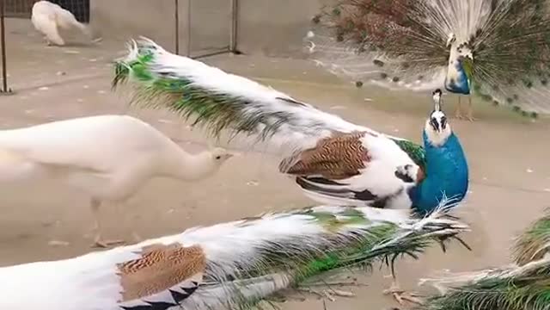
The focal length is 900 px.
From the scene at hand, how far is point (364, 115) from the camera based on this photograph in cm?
486

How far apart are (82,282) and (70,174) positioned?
111 cm

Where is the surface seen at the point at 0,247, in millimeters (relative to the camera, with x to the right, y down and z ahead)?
(-812, 273, 2652)

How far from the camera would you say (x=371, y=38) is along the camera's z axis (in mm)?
4879

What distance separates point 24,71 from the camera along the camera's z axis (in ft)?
20.5

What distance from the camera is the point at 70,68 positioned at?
6.46 meters

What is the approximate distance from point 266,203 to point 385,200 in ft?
3.04

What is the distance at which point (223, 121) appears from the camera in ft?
8.82

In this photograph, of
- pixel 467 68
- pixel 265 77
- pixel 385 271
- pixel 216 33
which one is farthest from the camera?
pixel 216 33

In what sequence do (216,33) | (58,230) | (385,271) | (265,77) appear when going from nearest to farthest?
1. (385,271)
2. (58,230)
3. (265,77)
4. (216,33)

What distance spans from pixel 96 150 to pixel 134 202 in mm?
668

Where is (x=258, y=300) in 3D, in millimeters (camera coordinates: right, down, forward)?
(-28, 245, 1519)

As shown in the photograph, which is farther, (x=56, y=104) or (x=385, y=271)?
(x=56, y=104)

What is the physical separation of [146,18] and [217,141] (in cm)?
548

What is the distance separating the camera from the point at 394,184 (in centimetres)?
228

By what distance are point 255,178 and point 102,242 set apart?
938mm

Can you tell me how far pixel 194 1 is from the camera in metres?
7.89

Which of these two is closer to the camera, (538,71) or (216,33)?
(538,71)

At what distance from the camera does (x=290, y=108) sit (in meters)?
2.64

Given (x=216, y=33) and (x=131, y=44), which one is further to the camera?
(x=216, y=33)

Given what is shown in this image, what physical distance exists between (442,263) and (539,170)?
1.43 meters

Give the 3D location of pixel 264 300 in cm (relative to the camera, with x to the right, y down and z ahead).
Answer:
(-2, 25, 153)

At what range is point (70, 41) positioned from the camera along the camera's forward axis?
7.83 m
